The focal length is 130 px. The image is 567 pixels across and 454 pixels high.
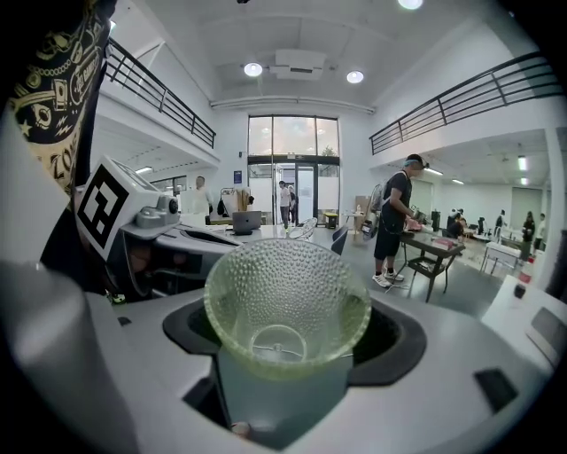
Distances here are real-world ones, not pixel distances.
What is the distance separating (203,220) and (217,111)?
5.139 m

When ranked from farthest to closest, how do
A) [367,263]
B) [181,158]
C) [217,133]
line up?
1. [217,133]
2. [181,158]
3. [367,263]

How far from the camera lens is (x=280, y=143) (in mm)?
4603

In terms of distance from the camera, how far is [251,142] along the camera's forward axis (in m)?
4.519

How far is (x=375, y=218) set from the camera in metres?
1.588

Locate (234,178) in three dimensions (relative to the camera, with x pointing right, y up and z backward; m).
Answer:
(-1.871, 1.594, -4.420)

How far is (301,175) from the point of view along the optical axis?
486.8 centimetres

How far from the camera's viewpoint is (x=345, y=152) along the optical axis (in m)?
4.489

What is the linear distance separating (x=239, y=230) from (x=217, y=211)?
336.7 centimetres

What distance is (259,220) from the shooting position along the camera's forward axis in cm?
145.4

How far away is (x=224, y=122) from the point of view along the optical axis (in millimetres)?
3994

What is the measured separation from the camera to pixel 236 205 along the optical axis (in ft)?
14.044

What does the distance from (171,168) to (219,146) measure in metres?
1.959

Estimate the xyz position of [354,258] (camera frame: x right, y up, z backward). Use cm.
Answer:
(133.3, -68.6, -244.7)

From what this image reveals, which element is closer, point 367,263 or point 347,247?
point 367,263

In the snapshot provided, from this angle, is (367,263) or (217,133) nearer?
(367,263)

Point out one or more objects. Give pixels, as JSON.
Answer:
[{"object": "pale green dimpled glass cup", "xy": [285, 302]}]

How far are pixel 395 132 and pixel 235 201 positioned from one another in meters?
5.740
